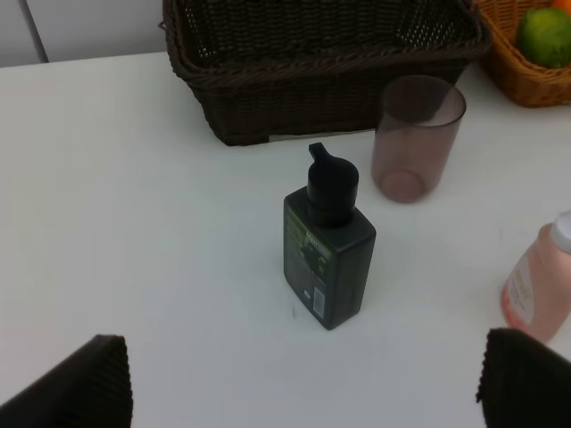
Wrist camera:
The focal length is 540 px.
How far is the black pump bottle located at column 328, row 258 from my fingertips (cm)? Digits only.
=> 22.0
